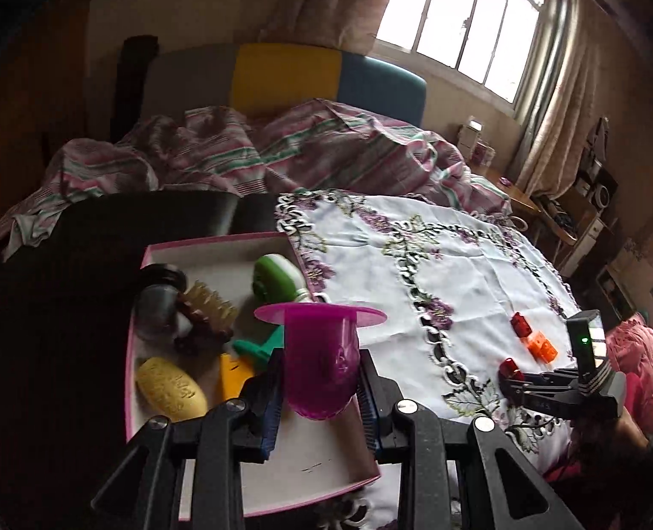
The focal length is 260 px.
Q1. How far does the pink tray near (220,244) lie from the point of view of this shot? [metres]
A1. Approximately 0.314 metres

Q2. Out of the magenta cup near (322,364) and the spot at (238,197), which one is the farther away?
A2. The spot at (238,197)

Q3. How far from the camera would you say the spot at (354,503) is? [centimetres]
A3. Approximately 14.7 centimetres

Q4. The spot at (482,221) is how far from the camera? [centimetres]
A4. Approximately 59.5 centimetres

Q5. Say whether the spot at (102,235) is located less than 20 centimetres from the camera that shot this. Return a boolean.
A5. False

